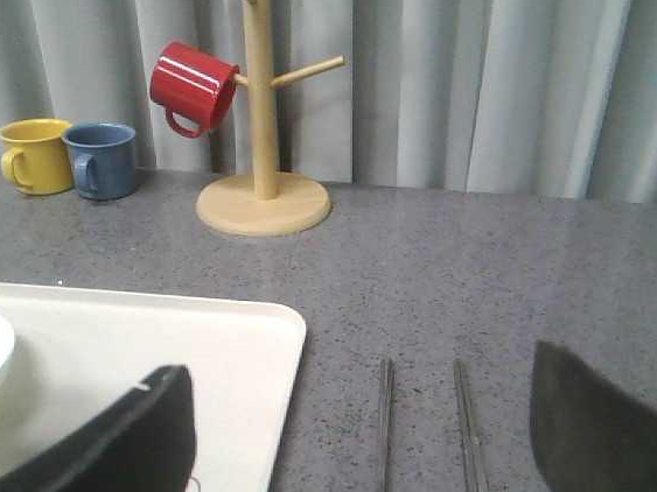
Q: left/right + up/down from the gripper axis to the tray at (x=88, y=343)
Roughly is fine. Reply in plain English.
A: Go 8 inches left and 6 inches down.
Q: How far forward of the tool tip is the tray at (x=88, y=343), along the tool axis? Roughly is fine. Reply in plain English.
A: 11 inches more.
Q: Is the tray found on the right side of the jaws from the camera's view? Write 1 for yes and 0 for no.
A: 0
